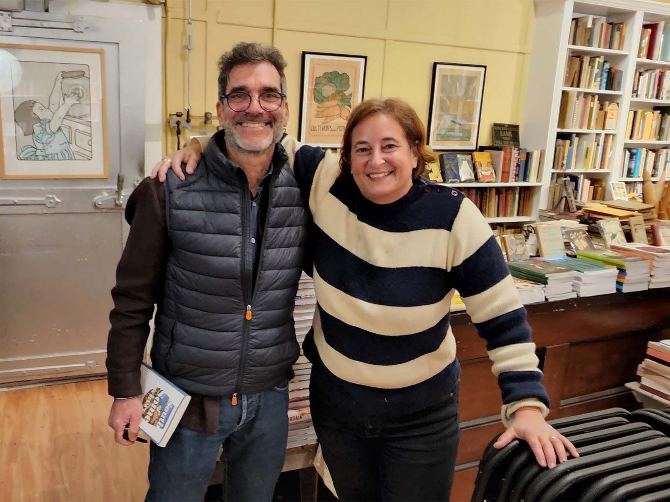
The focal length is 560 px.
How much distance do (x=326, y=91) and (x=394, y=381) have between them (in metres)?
3.03

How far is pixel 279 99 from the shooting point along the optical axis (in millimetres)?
1393

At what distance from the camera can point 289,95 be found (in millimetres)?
3919

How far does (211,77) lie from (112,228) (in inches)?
46.4

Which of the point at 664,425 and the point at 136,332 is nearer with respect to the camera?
the point at 664,425

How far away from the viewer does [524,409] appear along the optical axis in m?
1.21

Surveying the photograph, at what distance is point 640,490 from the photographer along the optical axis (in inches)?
36.3

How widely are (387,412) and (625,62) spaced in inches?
183

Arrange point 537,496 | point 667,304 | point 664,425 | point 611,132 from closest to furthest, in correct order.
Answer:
point 537,496 → point 664,425 → point 667,304 → point 611,132

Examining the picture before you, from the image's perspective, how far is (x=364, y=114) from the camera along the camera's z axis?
1374 millimetres

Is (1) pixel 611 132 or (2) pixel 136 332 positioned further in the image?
(1) pixel 611 132

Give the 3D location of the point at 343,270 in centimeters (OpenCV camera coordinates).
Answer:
(2, 5, 140)

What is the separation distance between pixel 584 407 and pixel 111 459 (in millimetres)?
2275

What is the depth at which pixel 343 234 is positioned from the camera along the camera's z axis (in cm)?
142

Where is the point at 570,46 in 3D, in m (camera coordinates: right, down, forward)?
(1.82, -1.61, 4.66)

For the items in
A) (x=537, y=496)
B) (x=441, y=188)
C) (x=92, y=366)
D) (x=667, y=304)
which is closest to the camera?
(x=537, y=496)

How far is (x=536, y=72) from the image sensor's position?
4.82 m

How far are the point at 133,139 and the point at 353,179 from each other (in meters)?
2.38

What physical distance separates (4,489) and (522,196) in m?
4.29

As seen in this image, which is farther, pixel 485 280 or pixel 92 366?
pixel 92 366

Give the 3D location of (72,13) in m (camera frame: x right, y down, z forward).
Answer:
(-1.52, -1.37, 3.10)

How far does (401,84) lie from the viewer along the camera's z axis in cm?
436

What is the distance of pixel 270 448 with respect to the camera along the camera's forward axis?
5.13ft
